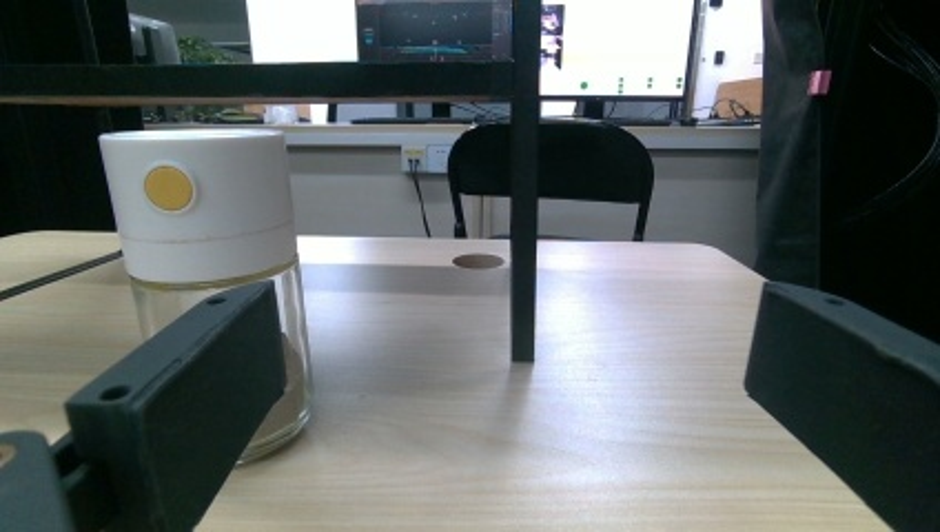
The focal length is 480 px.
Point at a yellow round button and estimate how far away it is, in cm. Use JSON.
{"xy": [167, 182], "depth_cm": 16.4}
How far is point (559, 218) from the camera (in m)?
1.476
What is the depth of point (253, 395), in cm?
8.2
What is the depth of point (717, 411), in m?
0.233
